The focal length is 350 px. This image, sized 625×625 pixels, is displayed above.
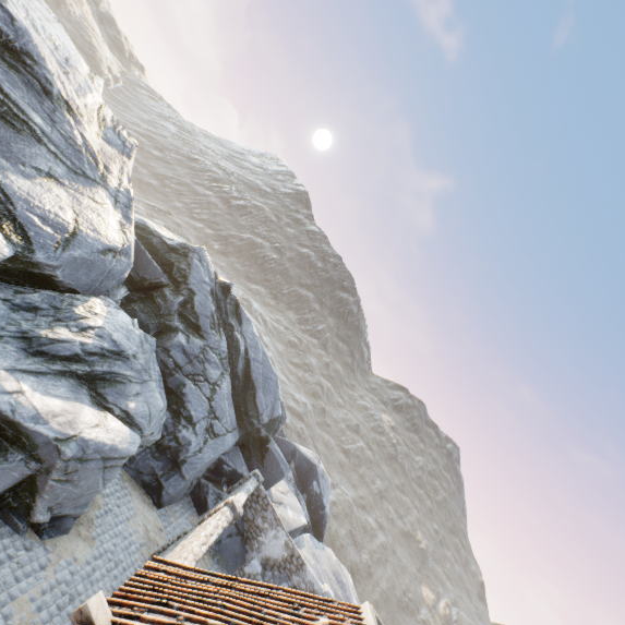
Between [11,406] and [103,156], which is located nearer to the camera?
[11,406]

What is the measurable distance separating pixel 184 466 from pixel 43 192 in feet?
37.0

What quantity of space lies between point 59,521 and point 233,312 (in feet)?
44.9

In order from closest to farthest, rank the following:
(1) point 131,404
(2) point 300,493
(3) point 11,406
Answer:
(3) point 11,406 < (1) point 131,404 < (2) point 300,493

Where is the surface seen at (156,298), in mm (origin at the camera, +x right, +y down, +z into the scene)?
(-7981, -737, 17558)

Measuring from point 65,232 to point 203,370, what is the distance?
29.1 feet

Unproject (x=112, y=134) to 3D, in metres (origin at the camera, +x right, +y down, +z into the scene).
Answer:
(-8.63, -7.66, 14.67)

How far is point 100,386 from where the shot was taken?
10.6 metres

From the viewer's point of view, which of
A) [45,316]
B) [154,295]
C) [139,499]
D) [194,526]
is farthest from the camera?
[154,295]

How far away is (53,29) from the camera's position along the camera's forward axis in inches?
492

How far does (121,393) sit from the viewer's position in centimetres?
1115

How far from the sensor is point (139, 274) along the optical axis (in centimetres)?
1720

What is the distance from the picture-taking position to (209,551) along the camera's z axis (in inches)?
624

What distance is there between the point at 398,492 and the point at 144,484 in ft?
241

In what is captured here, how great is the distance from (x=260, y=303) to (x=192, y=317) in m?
61.6

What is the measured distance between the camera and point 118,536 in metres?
11.1

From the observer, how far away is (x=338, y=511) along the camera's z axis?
46.8 metres

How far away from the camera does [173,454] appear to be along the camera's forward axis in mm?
14576

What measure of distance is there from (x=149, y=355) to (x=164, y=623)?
9615 millimetres

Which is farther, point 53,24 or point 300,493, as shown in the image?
point 300,493

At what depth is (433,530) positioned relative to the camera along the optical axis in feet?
267

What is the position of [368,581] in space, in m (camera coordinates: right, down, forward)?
(6.69, 32.99, 43.69)

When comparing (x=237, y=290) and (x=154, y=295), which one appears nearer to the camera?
(x=154, y=295)
